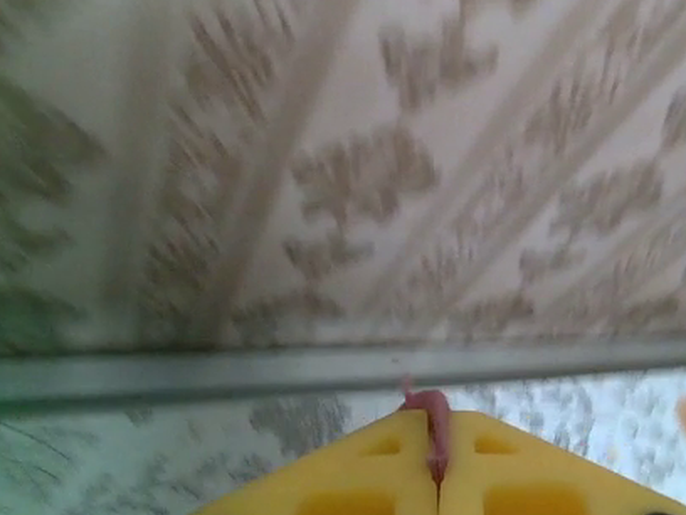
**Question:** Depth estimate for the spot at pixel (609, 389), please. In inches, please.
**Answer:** 18.7 inches

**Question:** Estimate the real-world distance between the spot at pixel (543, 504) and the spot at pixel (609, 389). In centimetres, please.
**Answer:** 44.5 centimetres

